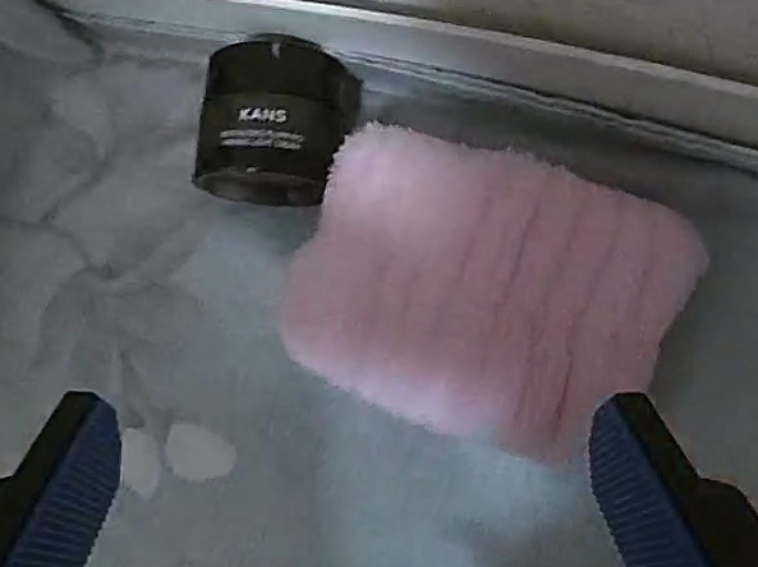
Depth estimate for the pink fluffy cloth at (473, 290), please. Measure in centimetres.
approximately 14.8 centimetres
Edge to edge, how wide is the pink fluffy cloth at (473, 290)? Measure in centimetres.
approximately 7.3 centimetres
